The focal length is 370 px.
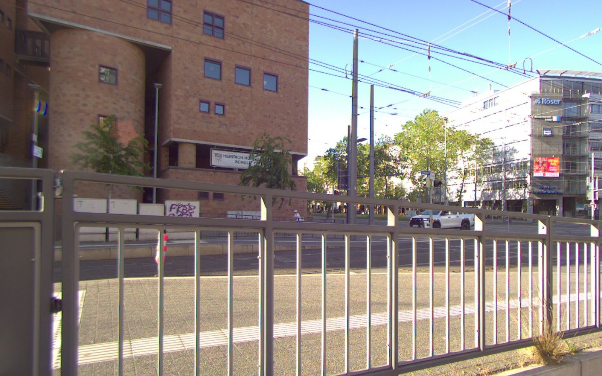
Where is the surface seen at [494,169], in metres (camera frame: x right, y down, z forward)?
(38.68, -3.49, 72.42)

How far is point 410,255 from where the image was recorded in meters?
10.7

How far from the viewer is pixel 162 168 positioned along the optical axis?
30.0 meters

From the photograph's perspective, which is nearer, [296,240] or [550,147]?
[296,240]

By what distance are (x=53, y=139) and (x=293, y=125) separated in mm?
18044

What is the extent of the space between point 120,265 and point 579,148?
78468 mm

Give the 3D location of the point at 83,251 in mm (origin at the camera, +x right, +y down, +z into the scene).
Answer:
(-5565, 1585, 9793)

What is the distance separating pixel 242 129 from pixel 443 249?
2269 centimetres

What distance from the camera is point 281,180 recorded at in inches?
1079

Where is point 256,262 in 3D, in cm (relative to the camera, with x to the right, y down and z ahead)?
(-111, 181, 931)

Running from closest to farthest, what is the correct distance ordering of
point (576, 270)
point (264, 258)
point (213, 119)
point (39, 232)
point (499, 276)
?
1. point (499, 276)
2. point (576, 270)
3. point (264, 258)
4. point (39, 232)
5. point (213, 119)

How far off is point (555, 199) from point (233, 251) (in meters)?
70.9

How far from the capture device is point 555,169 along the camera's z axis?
62698mm

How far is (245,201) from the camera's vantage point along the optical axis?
31.5m

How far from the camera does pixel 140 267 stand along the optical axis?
8.46 meters

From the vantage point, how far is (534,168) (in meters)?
63.2

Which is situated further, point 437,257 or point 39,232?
point 39,232

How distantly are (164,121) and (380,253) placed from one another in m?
23.9

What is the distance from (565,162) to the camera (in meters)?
65.7

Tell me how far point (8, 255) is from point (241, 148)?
23.3m

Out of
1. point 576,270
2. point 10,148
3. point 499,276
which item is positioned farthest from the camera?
point 10,148

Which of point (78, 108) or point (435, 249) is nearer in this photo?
point (435, 249)

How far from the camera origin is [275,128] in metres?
33.3
